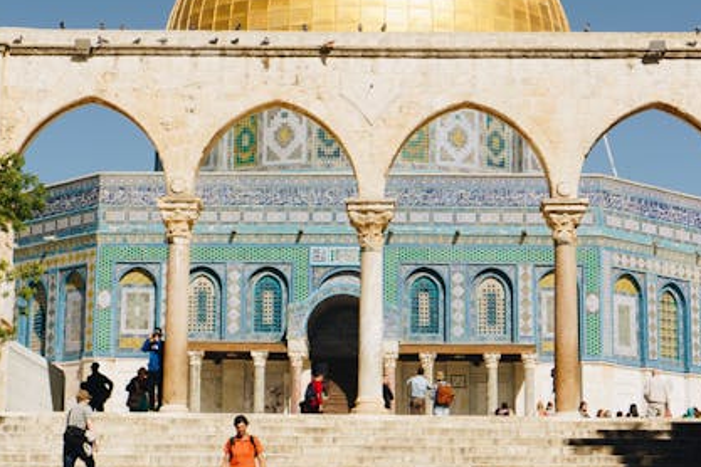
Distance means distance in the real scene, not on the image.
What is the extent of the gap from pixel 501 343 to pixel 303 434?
1659 cm

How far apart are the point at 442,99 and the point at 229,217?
14.0m

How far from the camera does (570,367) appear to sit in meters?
19.8

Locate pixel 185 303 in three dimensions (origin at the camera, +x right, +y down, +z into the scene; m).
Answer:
(-1.83, 0.77, 20.32)

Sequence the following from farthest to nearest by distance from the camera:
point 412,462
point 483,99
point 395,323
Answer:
point 395,323, point 483,99, point 412,462

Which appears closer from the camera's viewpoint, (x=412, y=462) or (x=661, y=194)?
(x=412, y=462)

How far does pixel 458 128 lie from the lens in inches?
1380

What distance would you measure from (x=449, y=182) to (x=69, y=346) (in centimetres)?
771

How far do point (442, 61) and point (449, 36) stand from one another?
295 mm

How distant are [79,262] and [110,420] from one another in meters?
17.4

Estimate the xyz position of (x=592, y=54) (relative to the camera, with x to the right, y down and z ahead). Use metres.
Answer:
(2.69, -1.99, 20.29)

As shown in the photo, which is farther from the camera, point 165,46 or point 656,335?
point 656,335

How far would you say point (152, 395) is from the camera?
20.7 meters

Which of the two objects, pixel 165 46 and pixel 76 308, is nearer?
pixel 165 46

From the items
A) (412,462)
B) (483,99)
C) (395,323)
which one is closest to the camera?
(412,462)

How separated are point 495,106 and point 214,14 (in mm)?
12729

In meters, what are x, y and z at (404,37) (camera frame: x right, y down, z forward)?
(0.60, -2.18, 20.37)

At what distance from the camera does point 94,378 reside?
19.7 metres

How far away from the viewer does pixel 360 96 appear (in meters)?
20.3

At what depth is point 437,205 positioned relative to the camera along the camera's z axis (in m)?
33.8

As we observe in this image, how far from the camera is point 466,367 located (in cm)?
3312

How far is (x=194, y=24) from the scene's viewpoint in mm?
32310

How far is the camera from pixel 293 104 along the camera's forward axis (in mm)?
20248
